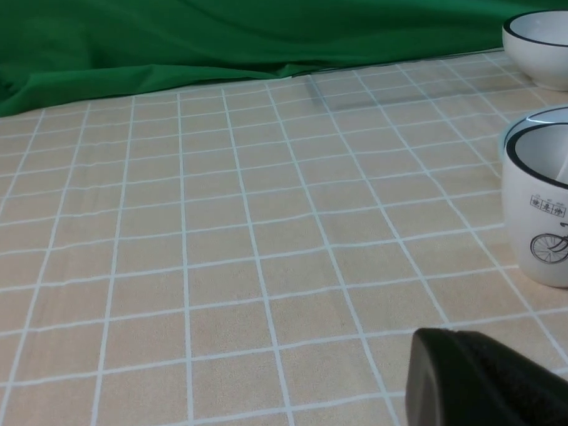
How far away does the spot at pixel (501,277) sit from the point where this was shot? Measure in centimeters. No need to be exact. 35 cm
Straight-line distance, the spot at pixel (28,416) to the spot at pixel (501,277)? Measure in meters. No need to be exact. 0.27 m
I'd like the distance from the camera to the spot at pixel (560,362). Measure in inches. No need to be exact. 12 in
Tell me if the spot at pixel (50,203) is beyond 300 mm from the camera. yes
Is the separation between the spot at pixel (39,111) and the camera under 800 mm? yes
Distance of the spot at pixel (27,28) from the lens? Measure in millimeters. 574 mm
